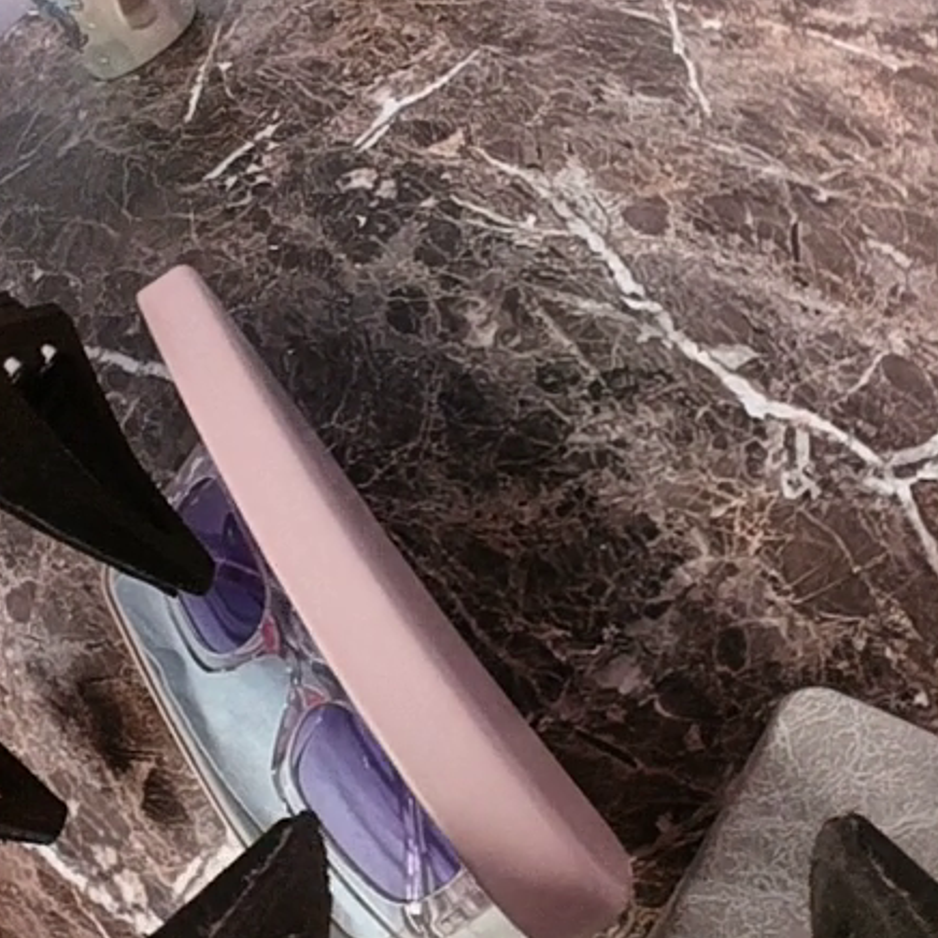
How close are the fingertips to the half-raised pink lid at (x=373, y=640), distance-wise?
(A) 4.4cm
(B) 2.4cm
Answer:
A
